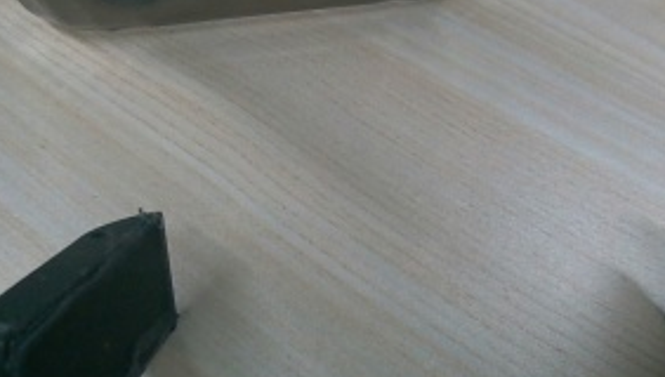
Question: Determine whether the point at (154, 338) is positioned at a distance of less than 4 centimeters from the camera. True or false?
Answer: false

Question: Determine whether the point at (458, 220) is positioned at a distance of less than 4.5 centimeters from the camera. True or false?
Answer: false

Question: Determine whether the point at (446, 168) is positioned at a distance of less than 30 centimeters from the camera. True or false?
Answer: true

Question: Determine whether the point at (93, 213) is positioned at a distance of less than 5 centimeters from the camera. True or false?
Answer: false

